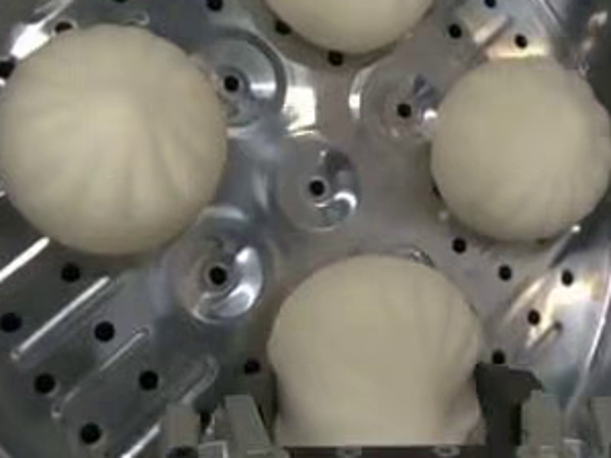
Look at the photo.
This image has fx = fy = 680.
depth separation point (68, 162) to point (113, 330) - 41 mm
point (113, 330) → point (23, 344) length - 29 mm
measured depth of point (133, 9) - 257 mm
